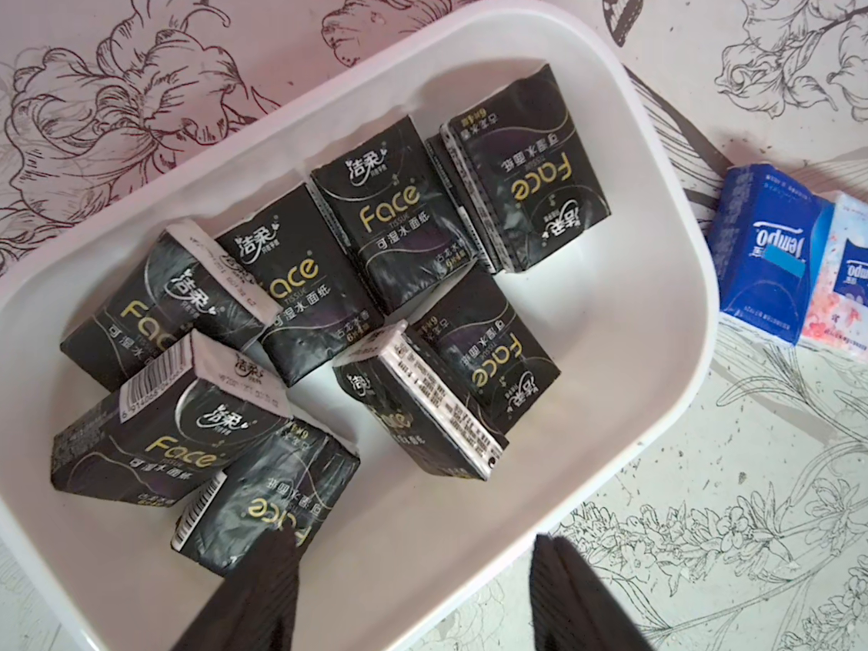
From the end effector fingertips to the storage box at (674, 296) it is 16.3 centimeters.
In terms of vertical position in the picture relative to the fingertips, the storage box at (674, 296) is further up.
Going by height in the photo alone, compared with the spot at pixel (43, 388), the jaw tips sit lower.
